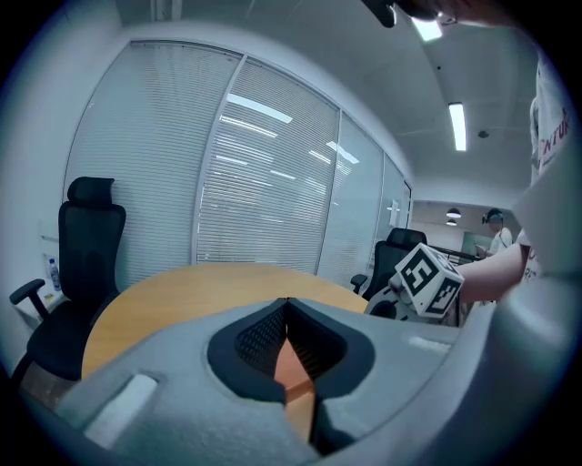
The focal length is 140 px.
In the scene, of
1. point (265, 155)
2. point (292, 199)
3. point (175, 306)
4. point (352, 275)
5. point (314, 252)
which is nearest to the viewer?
point (175, 306)

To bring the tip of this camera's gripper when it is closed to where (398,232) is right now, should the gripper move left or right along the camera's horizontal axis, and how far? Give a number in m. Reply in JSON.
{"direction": "right", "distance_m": 0.994}

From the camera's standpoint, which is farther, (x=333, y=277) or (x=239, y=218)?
(x=333, y=277)

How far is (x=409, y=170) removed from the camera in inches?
105.00

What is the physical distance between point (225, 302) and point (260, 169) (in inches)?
34.94

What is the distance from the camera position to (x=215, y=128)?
29.13 inches

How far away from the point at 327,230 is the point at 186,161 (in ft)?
4.40

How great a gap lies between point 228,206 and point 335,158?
116.0 cm

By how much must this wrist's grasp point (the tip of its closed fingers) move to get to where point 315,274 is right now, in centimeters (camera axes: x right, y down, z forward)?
(26.2, 40.7, 130.6)

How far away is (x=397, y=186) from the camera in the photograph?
2.32 m

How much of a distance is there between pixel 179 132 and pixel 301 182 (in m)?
1.00

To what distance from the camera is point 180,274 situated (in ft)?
1.80

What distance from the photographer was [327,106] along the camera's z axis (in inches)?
46.22

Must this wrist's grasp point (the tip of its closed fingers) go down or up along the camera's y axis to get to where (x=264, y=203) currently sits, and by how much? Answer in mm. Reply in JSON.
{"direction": "up", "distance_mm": 266}

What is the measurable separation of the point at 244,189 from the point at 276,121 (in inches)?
25.29

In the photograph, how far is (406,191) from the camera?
2735 mm

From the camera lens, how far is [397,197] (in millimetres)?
2367

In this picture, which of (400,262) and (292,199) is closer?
(400,262)

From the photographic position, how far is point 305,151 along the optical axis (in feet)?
3.69

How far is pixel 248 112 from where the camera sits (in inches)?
32.53

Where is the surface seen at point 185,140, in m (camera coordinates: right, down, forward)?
(-0.686, -0.596, 0.674)

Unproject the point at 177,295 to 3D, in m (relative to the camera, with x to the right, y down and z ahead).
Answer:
(-0.417, 0.239, 0.401)

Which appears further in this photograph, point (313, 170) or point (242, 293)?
point (313, 170)

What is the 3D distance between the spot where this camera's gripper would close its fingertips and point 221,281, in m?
0.61

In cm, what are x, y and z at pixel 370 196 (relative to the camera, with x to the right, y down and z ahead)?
(115.1, -50.2, 176.7)

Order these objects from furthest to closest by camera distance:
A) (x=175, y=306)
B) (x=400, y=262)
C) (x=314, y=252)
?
(x=314, y=252) > (x=175, y=306) > (x=400, y=262)

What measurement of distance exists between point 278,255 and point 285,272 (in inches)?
12.71
